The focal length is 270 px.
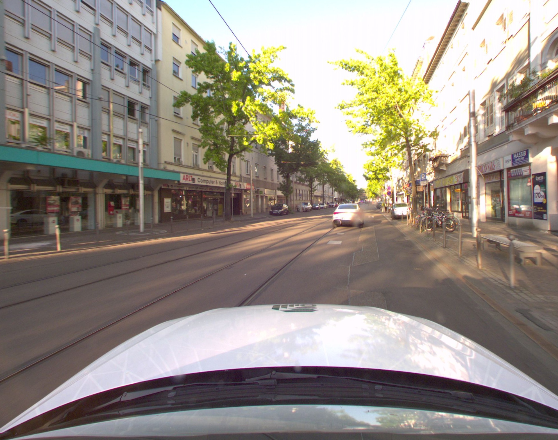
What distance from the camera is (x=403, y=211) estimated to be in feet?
74.7

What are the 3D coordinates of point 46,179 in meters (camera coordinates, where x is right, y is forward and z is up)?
(-12.41, 15.02, 2.20)

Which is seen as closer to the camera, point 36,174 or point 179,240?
point 179,240

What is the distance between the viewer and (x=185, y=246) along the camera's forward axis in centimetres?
1049

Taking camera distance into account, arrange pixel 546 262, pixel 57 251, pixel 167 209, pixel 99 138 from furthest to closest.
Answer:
pixel 167 209 → pixel 99 138 → pixel 57 251 → pixel 546 262

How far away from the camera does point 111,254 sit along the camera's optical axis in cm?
891

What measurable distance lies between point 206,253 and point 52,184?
39.8ft

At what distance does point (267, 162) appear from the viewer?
44460mm

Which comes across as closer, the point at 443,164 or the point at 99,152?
the point at 99,152

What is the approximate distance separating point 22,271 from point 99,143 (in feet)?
41.8

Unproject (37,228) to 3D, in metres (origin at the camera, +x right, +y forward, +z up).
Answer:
(-16.06, 18.95, -0.49)

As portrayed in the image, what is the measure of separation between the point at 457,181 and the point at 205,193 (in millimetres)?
26374

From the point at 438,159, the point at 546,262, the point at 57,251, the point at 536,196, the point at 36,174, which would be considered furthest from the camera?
the point at 438,159

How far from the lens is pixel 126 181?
19.7 meters

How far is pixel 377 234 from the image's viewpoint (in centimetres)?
1282

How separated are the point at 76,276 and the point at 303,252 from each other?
558 centimetres

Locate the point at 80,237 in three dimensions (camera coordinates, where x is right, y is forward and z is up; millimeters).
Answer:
(-9526, 13639, -807)

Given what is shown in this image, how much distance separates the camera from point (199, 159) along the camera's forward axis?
27.1 m

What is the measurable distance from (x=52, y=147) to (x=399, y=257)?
1813 centimetres

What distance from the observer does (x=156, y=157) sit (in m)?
21.7

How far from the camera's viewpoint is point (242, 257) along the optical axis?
7747mm

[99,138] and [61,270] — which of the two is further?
[99,138]

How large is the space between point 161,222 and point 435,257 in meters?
20.2
